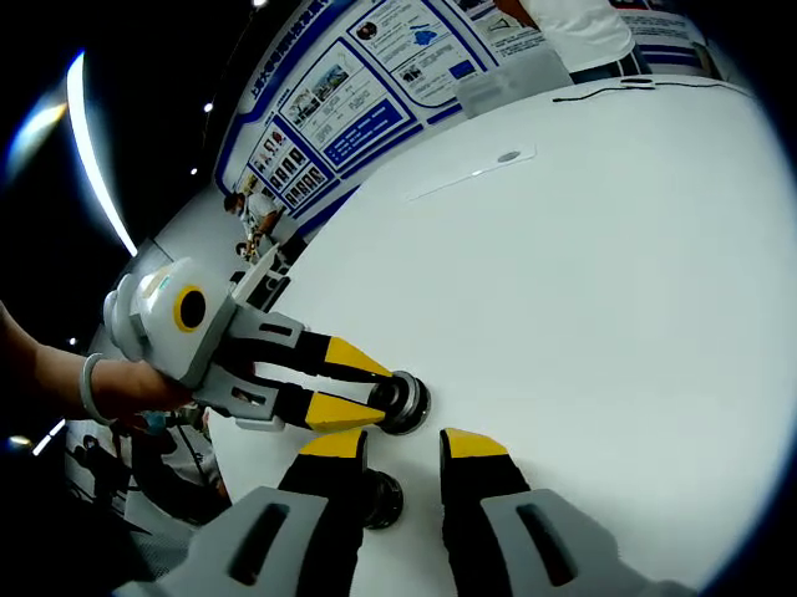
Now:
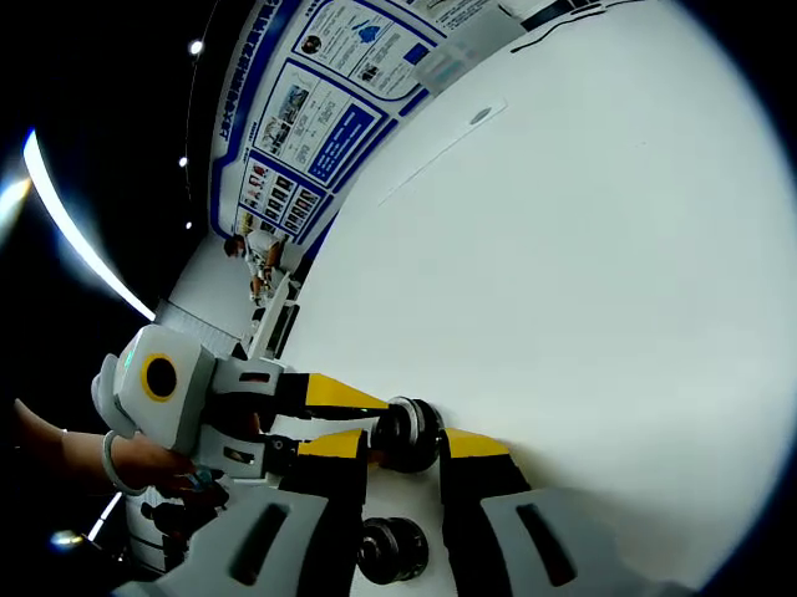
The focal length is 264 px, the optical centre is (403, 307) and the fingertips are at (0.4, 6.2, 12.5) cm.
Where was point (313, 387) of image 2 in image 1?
[333, 348]
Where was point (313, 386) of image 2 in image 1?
[333, 347]
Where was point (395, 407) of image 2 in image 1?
[398, 378]
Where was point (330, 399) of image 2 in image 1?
[347, 361]
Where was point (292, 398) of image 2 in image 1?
[310, 354]
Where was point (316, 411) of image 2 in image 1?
[330, 368]
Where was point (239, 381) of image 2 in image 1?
[259, 329]
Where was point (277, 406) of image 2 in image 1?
[291, 358]
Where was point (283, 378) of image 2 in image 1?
[303, 335]
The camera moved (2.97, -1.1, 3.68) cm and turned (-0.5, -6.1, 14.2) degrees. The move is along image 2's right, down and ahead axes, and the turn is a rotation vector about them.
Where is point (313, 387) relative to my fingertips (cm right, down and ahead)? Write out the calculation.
Same point in image 1: (333, 348)
Lens distortion: too large to triangulate
Depth: about 13.7 cm
Right of the camera: about -5.0 cm
Down from the camera: about 4.5 cm
From the fingertips = (right, down, depth) - fingertips = (-5.0, 4.5, 13.7) - (0.4, 6.2, 12.5) = (-5.4, -1.7, 1.2) cm
Between the fingers? no
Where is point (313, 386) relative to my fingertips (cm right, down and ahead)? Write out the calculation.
Same point in image 1: (333, 347)
Lens distortion: too large to triangulate
Depth: about 13.8 cm
Right of the camera: about -5.1 cm
Down from the camera: about 4.4 cm
From the fingertips = (right, down, depth) - fingertips = (-5.1, 4.4, 13.8) - (0.4, 6.2, 12.5) = (-5.5, -1.8, 1.3) cm
Between the fingers? no
